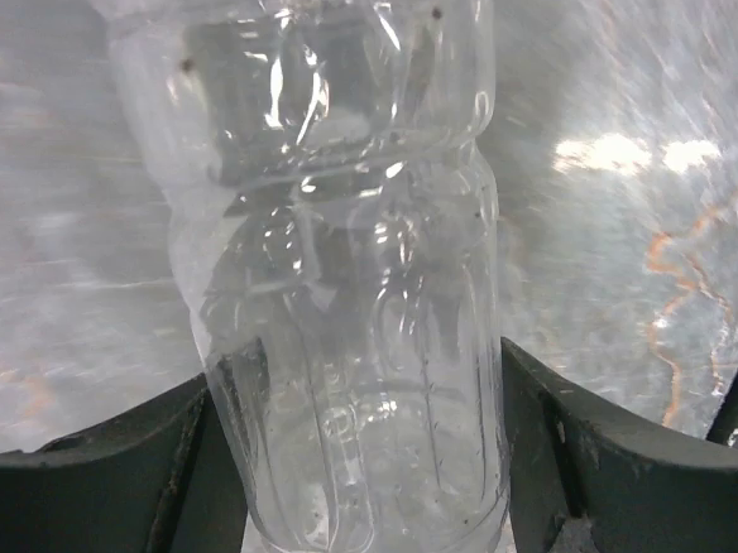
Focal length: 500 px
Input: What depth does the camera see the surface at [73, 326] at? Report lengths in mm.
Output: 215mm
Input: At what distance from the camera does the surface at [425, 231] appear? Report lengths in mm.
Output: 151mm
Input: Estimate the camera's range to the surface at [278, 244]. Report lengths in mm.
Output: 147mm
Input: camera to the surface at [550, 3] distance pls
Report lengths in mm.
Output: 123mm
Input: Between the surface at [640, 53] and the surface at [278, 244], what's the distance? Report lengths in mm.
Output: 110mm
